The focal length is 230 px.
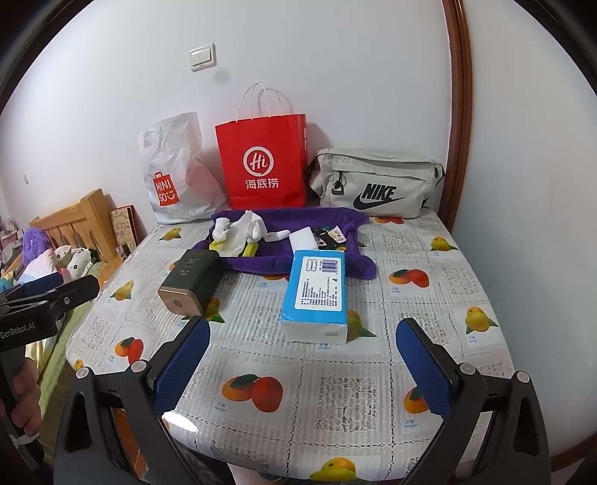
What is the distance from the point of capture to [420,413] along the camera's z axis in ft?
0.711

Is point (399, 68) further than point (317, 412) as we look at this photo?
Yes

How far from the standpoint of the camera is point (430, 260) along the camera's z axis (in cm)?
45.4

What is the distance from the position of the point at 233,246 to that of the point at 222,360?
0.781ft

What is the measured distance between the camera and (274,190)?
2.041ft

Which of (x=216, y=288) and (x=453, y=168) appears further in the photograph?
(x=453, y=168)

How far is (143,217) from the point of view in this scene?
844 mm

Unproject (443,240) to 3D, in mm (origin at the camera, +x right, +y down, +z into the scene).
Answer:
(361, -34, 513)

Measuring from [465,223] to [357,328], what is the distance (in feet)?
1.885

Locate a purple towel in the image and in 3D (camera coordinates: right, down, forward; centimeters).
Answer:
(284, 257), at (-3.6, 0.8, 43.1)

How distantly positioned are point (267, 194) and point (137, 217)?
69.1cm

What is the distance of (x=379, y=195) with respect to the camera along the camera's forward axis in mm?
571

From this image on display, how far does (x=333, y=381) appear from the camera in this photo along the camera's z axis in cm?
27.3

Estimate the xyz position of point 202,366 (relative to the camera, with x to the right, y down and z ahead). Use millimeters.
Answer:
(-152, 170, 291)

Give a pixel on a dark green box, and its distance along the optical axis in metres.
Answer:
(188, 285), 0.344 metres

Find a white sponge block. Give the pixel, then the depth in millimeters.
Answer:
(304, 241), 464 millimeters

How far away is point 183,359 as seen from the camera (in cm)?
7.9

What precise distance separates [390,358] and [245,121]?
60.8cm

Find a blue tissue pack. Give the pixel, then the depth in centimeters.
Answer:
(317, 295), 32.3 centimeters

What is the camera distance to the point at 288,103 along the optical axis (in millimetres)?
580

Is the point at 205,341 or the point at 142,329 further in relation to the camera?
the point at 142,329
